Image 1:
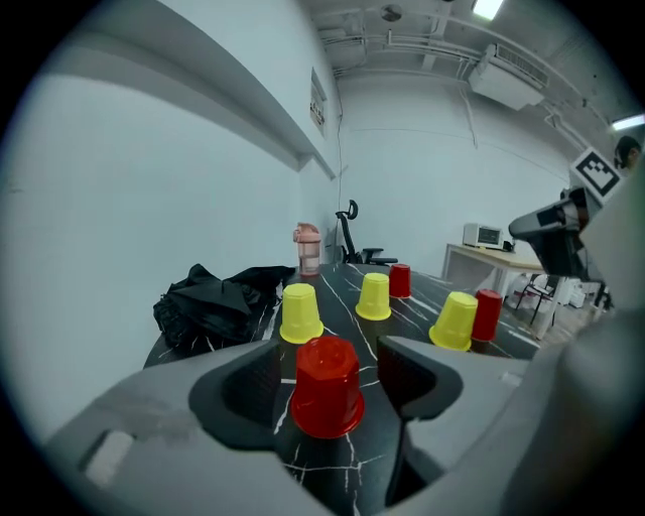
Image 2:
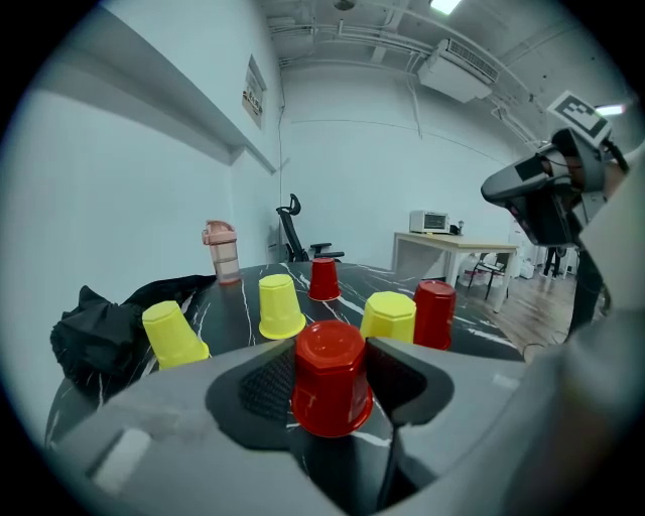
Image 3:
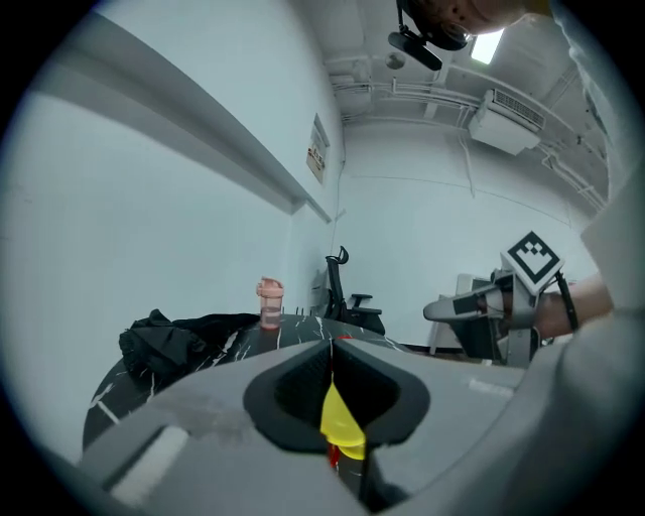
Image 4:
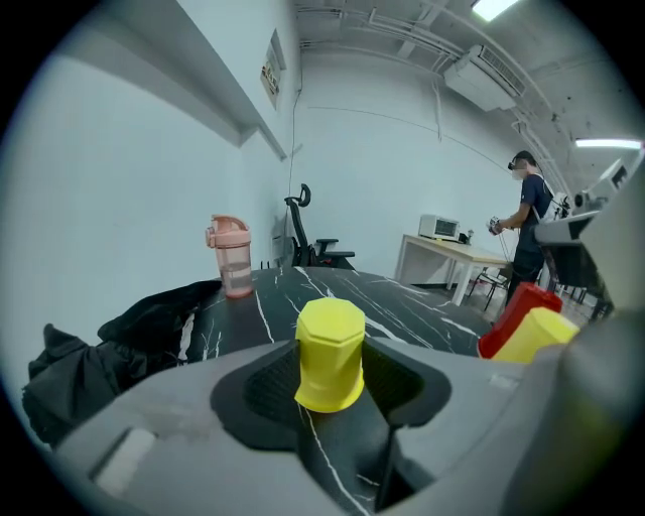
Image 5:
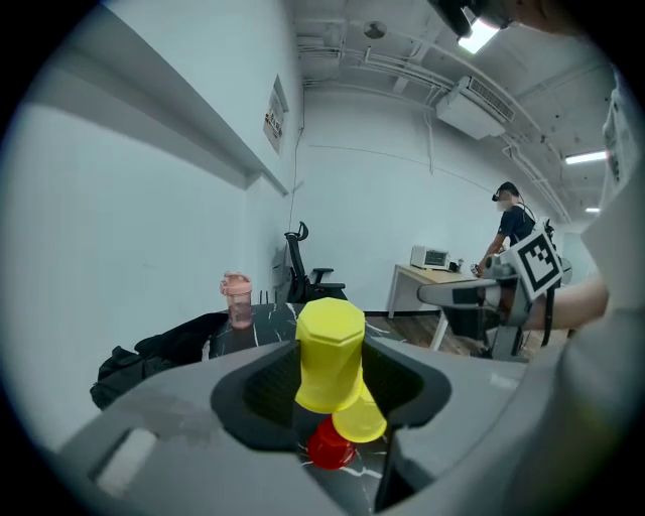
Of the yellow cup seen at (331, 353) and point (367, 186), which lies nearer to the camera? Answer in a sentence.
Measured from the camera, the closer of the yellow cup seen at (331, 353) and point (367, 186) is the yellow cup seen at (331, 353).
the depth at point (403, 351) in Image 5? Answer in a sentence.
The camera sees point (403, 351) in Image 5 at a depth of 0.078 meters.
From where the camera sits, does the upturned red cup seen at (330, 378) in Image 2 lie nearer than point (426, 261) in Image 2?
yes
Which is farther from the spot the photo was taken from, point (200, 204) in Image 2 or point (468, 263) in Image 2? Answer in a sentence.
Out of point (200, 204) in Image 2 and point (468, 263) in Image 2, the one further from the camera is point (468, 263) in Image 2.
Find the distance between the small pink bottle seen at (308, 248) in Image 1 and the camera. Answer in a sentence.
In camera coordinates, the small pink bottle seen at (308, 248) in Image 1 has a depth of 0.504 meters.
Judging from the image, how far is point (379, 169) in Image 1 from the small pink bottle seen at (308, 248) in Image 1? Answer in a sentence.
A straight line from point (379, 169) in Image 1 to the small pink bottle seen at (308, 248) in Image 1 would be 1.593 meters long.
